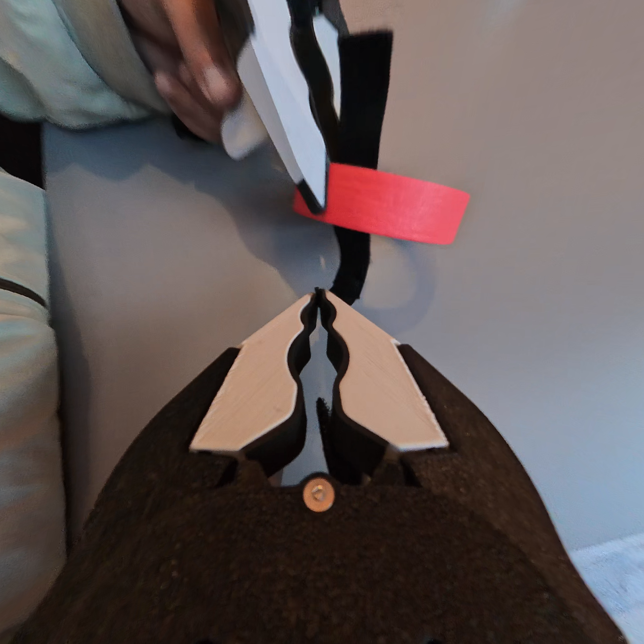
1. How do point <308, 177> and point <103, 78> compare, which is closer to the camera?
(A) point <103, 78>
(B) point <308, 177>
(B) point <308, 177>
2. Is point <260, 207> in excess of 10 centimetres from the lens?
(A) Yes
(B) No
(A) Yes
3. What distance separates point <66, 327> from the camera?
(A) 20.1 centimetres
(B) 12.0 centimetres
(A) 20.1 centimetres
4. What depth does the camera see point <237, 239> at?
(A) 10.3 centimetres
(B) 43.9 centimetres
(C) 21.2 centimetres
(C) 21.2 centimetres
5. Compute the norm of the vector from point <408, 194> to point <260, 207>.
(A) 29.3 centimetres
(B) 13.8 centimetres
(B) 13.8 centimetres
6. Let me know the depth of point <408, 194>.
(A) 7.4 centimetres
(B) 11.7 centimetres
(B) 11.7 centimetres
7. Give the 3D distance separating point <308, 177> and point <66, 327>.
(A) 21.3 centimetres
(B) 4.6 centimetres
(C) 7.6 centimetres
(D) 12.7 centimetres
(A) 21.3 centimetres
